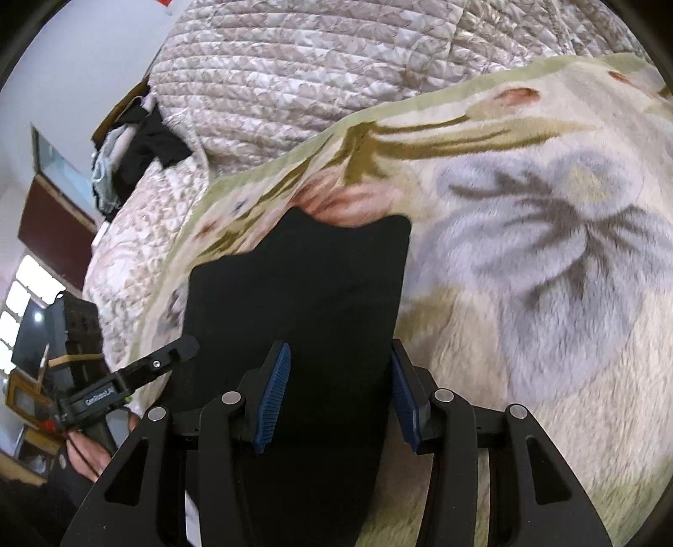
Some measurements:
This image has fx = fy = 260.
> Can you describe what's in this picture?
A gripper with two dark fingers reaches toward a piece of black fabric lying on a floral blanket, with a hand holding another gripper-like device at the left.
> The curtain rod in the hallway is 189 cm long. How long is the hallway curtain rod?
The hallway curtain rod is 189 cm long.
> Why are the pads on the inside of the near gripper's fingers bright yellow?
They aren't yellow; they're blue.
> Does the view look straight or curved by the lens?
Curved, like a wide-angle lens
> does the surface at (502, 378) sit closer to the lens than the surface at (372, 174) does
yes
